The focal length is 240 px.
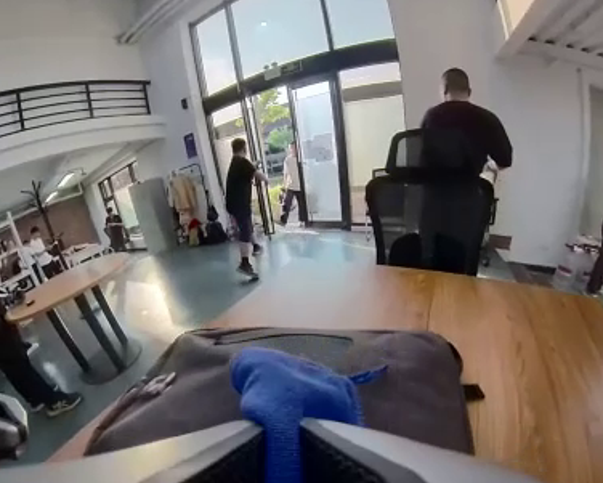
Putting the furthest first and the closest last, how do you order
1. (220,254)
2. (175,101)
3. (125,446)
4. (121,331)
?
(175,101), (220,254), (121,331), (125,446)

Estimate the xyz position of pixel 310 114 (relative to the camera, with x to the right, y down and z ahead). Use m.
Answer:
(0.158, -2.049, 3.870)

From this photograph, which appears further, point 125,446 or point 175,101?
point 175,101

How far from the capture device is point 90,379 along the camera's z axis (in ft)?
4.263

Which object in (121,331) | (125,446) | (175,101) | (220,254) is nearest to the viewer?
(125,446)

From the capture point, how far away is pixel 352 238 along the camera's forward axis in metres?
3.774

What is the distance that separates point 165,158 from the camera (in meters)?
4.953

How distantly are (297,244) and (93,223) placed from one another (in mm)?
5713

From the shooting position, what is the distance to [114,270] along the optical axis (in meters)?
1.338

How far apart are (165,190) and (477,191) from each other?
18.897 feet

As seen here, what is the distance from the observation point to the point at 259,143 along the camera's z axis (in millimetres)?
4399

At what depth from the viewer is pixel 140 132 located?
4.382m

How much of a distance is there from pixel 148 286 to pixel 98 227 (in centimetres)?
419.9

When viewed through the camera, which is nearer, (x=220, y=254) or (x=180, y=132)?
(x=220, y=254)

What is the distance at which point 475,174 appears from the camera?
915 mm

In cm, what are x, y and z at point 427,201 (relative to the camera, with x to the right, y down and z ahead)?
(52.0, -18.0, 97.9)

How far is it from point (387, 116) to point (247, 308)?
146.32 inches

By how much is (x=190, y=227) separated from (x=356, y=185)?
3.331 metres

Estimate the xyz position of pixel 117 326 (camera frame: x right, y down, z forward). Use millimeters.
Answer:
(-1612, 674, 1687)

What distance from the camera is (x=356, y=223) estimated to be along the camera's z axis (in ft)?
13.459

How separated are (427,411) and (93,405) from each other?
2.025 m

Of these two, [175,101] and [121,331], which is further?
[175,101]

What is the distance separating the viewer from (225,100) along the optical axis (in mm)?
4293
